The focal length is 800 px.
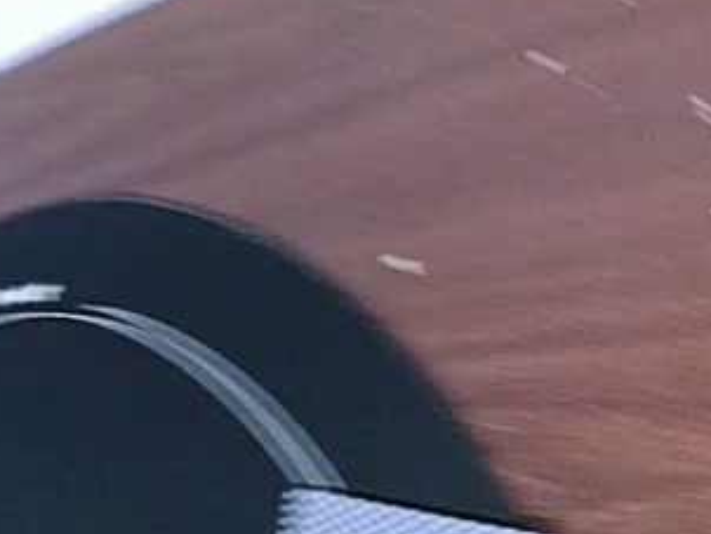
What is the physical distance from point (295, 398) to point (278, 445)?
0.055 feet

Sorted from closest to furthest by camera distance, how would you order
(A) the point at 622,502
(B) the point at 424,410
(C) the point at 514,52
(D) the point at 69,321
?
(A) the point at 622,502 → (B) the point at 424,410 → (C) the point at 514,52 → (D) the point at 69,321

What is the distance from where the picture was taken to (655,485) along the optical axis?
8.39 inches

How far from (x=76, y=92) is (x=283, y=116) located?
12.8 centimetres

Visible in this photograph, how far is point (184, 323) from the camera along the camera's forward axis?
29.6 centimetres

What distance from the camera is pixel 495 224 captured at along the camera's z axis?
0.849 feet

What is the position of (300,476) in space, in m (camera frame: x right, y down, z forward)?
(-0.018, 0.069, 0.257)

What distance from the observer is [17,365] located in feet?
1.082

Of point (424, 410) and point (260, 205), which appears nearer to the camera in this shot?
point (424, 410)

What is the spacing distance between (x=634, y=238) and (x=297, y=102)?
0.141 m

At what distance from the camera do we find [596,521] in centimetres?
21.7

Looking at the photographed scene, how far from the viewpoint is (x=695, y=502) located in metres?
0.207

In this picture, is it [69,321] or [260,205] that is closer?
[260,205]

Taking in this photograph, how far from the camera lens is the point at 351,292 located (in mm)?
273

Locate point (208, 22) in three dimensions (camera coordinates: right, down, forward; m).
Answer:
(-0.065, -0.111, 0.346)

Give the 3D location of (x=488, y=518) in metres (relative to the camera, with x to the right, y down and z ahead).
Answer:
(0.040, 0.074, 0.228)

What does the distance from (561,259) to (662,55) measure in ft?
0.261

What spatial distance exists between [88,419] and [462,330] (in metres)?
0.155

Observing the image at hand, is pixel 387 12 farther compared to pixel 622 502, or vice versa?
pixel 387 12

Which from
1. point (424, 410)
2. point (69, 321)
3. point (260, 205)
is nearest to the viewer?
point (424, 410)

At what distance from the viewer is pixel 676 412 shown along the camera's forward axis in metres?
0.217

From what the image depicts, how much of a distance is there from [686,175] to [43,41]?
0.328 meters

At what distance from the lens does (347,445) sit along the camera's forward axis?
0.254 metres
